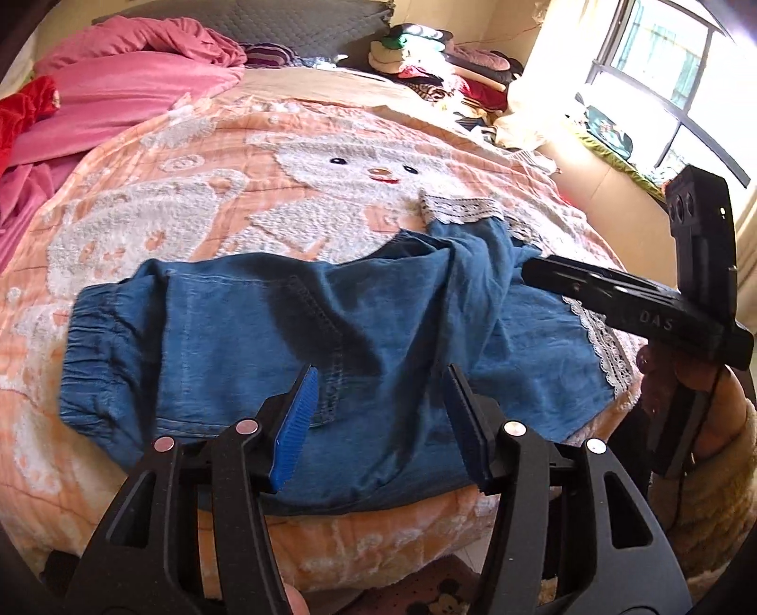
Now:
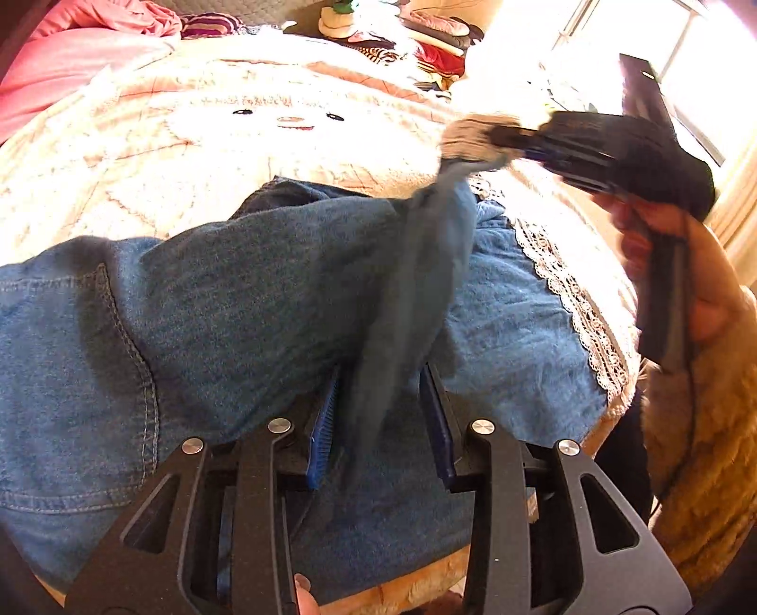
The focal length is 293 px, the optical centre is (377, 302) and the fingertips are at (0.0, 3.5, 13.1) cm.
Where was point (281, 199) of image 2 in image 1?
[410, 247]
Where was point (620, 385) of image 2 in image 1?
[625, 384]
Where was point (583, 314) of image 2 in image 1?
[598, 330]
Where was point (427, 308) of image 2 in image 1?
[486, 320]
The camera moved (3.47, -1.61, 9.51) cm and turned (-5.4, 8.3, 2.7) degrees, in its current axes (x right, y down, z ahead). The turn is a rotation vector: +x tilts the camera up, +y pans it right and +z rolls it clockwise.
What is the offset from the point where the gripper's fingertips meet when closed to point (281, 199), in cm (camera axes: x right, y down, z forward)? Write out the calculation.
In image 1: (410, 247)
Lens distortion: too large to triangulate
Depth by eye ≈ 12.5 cm
Right of the camera ≈ -4.5 cm
Down from the camera ≈ -4.8 cm
From the fingertips = (right, down, depth) - fingertips = (-4.5, -4.8, 12.5) - (0.0, 3.5, 13.1) = (-4.5, -8.3, -0.6) cm
Is that point where the fingertips would close? no
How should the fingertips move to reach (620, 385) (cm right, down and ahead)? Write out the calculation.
In image 1: (625, 384)
Lens distortion: too large to triangulate
Depth by eye ≈ 18.5 cm
Right of the camera ≈ 21.6 cm
Down from the camera ≈ 7.4 cm
From the fingertips = (right, down, depth) - fingertips = (21.6, 7.4, 18.5) - (0.0, 3.5, 13.1) = (21.6, 3.9, 5.4) cm
Is that point where the fingertips would close? no
